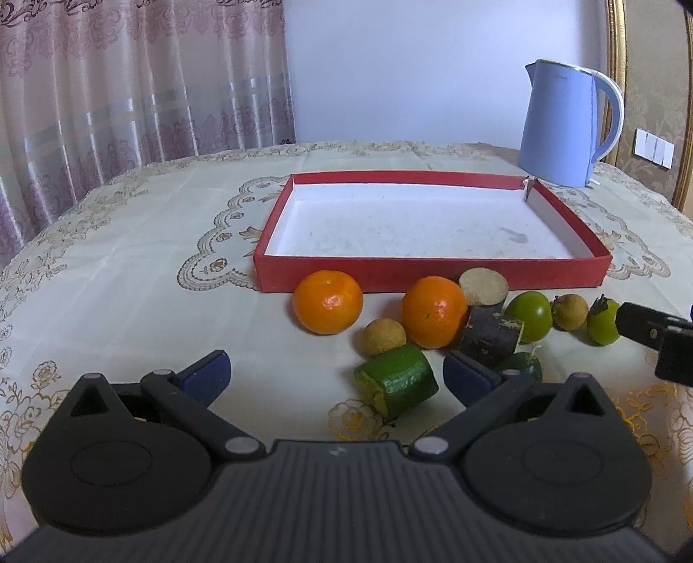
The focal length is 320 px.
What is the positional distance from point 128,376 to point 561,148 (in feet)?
2.21

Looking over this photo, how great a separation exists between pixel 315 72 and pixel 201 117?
0.53 m

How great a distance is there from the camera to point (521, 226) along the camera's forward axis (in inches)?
12.87

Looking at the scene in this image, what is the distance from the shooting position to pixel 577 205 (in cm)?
38.8

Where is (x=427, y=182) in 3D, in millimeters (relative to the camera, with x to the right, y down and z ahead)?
(111, -114, 380)

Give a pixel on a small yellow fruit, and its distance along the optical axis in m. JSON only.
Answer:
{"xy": [383, 337], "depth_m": 0.183}

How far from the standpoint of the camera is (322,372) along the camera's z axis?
187 mm

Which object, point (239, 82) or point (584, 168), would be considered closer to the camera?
point (584, 168)

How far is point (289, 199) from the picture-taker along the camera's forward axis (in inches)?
13.91

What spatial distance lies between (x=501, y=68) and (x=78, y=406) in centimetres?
127.0

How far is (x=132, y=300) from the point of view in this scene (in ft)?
0.81

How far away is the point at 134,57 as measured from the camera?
628 mm

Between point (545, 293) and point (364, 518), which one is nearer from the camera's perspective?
point (364, 518)

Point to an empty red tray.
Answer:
[433,269]

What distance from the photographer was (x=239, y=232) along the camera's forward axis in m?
0.34

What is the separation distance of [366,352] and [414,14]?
3.971 ft

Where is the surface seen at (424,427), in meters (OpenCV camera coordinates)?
(0.045, 0.080, 0.152)

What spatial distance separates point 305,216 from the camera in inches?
13.93

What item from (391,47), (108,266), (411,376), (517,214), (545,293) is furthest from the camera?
(391,47)
